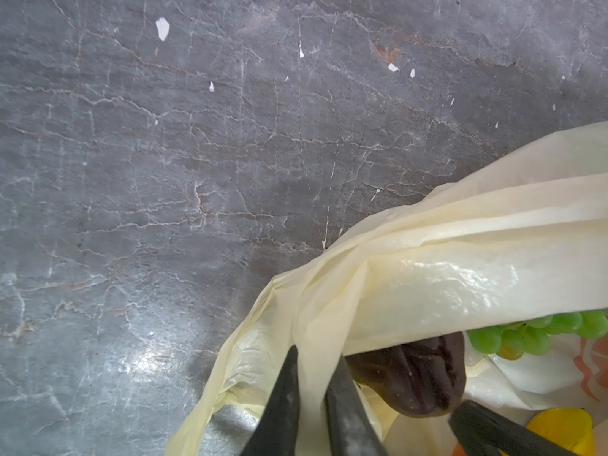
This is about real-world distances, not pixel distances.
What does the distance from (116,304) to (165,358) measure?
3.5 cm

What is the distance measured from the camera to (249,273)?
142 millimetres

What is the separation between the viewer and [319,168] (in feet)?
0.486

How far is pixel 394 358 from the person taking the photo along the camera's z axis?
10.8cm

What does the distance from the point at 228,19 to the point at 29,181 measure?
121 millimetres

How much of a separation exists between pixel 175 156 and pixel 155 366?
100 mm

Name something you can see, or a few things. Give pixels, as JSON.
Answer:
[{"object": "yellow fruit", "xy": [558, 427]}]

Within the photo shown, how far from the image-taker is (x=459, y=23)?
6.47 inches

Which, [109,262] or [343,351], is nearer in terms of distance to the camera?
[343,351]

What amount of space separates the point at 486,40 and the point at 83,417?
0.314 meters

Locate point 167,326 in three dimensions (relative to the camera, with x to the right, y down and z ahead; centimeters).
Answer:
(-6.9, 4.7, 13.5)

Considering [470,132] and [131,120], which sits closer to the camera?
[131,120]

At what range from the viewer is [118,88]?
0.126 m

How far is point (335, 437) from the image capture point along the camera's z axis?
65mm

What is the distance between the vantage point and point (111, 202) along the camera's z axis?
0.420 feet

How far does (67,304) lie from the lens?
126mm

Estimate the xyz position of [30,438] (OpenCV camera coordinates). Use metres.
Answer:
(-0.124, 0.089, 0.126)

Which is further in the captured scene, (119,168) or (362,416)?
(119,168)
